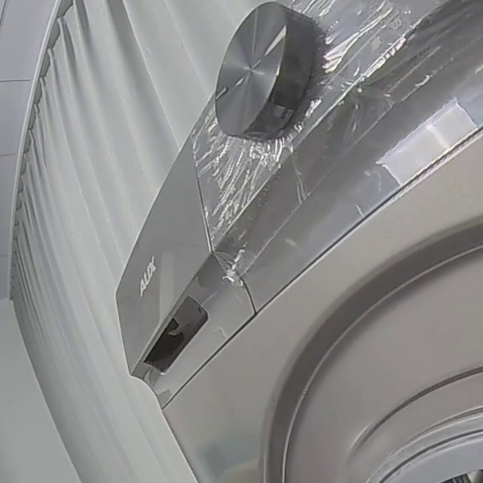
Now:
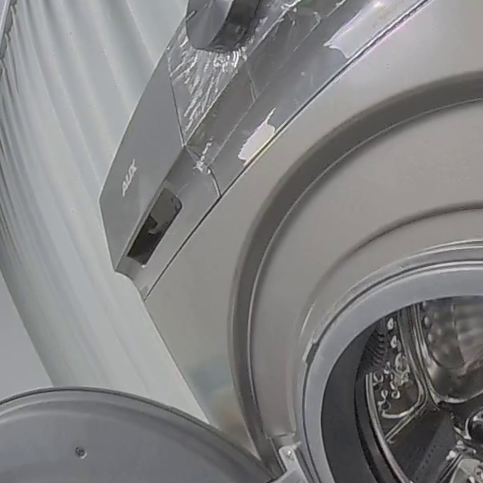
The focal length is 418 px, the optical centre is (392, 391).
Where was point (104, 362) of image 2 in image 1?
[120, 441]
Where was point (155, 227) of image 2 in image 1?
[178, 329]
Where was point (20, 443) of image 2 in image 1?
out of view
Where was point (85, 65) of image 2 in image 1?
[111, 146]
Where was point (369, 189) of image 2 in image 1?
[447, 318]
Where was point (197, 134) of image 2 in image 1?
[228, 237]
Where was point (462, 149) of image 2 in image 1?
out of view
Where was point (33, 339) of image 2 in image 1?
[50, 411]
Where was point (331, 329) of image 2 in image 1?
[391, 476]
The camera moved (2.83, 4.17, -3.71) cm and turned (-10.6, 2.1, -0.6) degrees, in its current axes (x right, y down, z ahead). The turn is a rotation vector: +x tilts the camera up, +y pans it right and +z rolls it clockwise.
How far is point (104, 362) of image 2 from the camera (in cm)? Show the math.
Same point in image 1: (120, 441)
Lens distortion: too large to triangulate
Depth by eye: about 197.7 cm
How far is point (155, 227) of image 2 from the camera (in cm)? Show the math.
Same point in image 1: (178, 329)
Lens distortion: too large to triangulate
Depth by eye: about 30.4 cm
